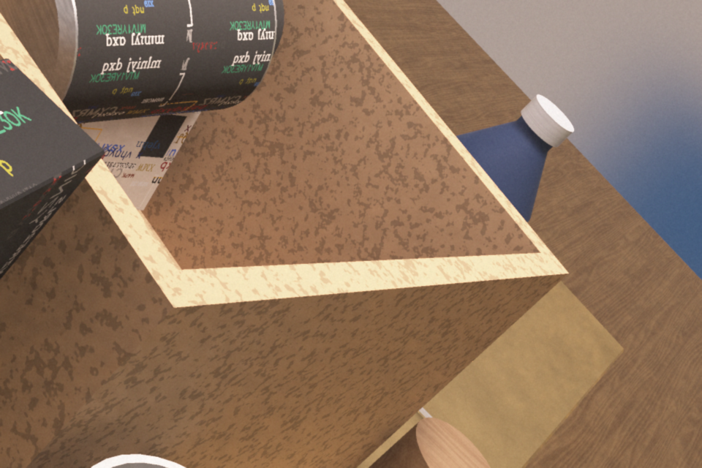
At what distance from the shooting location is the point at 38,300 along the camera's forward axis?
380 mm

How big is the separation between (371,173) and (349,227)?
0.099ft

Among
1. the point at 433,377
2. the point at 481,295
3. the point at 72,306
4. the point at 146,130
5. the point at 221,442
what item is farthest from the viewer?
the point at 146,130

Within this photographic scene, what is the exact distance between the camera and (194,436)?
0.46 meters

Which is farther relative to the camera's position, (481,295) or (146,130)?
(146,130)

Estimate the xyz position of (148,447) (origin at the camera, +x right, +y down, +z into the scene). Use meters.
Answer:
(-0.069, 0.073, 0.438)

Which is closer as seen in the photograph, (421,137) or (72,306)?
(72,306)

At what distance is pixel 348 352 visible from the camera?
49.3 centimetres

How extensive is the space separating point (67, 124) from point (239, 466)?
0.702 feet

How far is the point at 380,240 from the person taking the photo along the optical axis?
2.131 ft

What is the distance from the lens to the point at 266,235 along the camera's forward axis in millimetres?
685

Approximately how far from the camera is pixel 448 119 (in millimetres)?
4139

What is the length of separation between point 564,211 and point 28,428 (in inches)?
157.93

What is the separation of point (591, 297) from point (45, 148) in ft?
11.88

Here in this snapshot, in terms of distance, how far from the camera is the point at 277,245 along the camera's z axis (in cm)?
68.1

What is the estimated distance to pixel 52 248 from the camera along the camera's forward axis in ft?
1.24

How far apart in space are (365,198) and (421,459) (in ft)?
0.44

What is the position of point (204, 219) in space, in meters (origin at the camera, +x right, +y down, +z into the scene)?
(-0.080, -0.008, 0.706)

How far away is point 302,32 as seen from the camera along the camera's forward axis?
67.3cm

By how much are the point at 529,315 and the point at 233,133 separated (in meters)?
0.42

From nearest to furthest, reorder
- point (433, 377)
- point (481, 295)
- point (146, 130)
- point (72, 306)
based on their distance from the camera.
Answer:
1. point (72, 306)
2. point (481, 295)
3. point (433, 377)
4. point (146, 130)

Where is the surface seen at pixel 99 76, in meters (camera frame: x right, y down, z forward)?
(-0.090, -0.056, 0.459)
